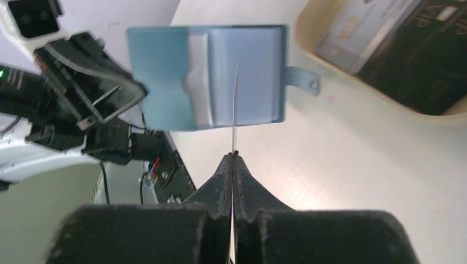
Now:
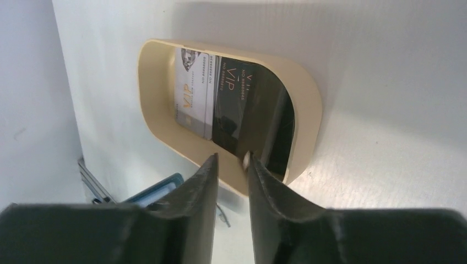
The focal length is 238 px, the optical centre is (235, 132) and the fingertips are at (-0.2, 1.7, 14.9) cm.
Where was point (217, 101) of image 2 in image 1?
[391, 35]
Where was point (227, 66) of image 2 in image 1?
[431, 3]
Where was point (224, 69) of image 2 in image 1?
[424, 5]
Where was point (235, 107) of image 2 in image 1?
[413, 44]
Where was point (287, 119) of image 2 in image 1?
out of view
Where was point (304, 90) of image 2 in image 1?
out of view
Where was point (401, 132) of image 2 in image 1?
out of view
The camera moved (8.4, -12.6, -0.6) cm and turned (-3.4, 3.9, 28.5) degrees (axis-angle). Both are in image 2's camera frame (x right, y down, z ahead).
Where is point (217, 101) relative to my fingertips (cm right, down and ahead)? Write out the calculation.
Same point in image 1: (391, 35)
Lens distortion: small
With the camera's turn undone = (391, 35) rotated by (3.4, -3.9, -28.5) degrees = (307, -37)
Shift in y = -37 - 101 = -138 px
Pixels from centre = -37 - 132 = -169 px
Depth = (focal length · move down - pixels from centre · move ahead) / shift = (238 · (-12.6) - (-169) · (-0.6)) / (-138) = (-2998.8 - 101.4) / (-138) = -3100.2 / (-138) = 22.5 cm
Right of the camera = (x - centre x) · depth / focal length = (217 - 235) · 22.5 / 238 = -1.7 cm
Down from the camera = (y - centre y) · depth / focal length = (101 - 132) · 22.5 / 238 = -2.9 cm
Offset = (right, down, depth) - fingertips = (-1.7, -2.9, 22.5) - (-0.2, 1.7, 14.9) = (-1.5, -4.6, 7.6) cm
Would closing now pinch that exact spot? no
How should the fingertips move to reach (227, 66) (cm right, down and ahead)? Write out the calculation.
Same point in image 1: (431, 3)
Lens distortion: small
With the camera's turn undone = (431, 3) rotated by (3.4, -3.9, -28.5) degrees = (327, -85)
Shift in y = -85 - 66 = -151 px
Pixels from centre = -85 - 132 = -217 px
Depth = (focal length · move down - pixels from centre · move ahead) / shift = (238 · (-12.6) - (-217) · (-0.6)) / (-151) = (-2998.8 - 130.2) / (-151) = -3129 / (-151) = 20.7 cm
Right of the camera = (x - centre x) · depth / focal length = (227 - 235) · 20.7 / 238 = -0.7 cm
Down from the camera = (y - centre y) · depth / focal length = (66 - 132) · 20.7 / 238 = -5.7 cm
Offset = (right, down, depth) - fingertips = (-0.7, -5.7, 20.7) - (-0.2, 1.7, 14.9) = (-0.5, -7.4, 5.8) cm
Would closing now pinch that exact spot? no
